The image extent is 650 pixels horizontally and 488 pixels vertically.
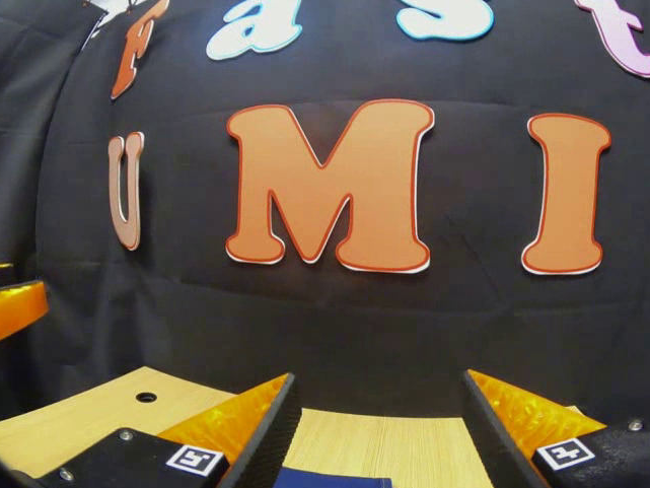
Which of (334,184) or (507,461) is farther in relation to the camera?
(334,184)

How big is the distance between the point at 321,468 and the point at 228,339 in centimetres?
33.3

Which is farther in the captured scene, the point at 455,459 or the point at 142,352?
the point at 142,352

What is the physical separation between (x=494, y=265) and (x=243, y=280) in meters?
0.427

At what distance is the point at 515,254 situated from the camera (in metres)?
0.448

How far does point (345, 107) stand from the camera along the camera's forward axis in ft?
1.584

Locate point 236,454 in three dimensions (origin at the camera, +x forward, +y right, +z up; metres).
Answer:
(0.081, -0.031, -0.076)

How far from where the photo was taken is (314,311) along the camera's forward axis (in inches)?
21.48

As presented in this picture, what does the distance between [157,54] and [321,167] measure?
21.36 inches

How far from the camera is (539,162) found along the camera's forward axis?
419 millimetres

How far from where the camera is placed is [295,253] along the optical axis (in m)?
0.531

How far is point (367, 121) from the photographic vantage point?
47.3 centimetres

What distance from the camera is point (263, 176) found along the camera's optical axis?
0.523 meters

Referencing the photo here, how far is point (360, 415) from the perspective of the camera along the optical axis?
58.6 centimetres

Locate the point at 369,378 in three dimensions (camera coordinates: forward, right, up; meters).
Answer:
(0.553, 0.076, -0.286)

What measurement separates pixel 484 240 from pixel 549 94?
319mm

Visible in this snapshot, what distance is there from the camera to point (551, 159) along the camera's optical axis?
1.349 ft

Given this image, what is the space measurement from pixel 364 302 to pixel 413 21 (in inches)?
22.86

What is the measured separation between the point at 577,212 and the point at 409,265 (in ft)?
0.999

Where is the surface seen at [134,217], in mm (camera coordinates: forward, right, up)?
(595, -403, 58)

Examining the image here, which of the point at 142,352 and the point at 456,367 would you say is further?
the point at 142,352

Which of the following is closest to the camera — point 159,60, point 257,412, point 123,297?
point 257,412

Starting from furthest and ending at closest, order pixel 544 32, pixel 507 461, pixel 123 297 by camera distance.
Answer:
pixel 123 297 → pixel 544 32 → pixel 507 461
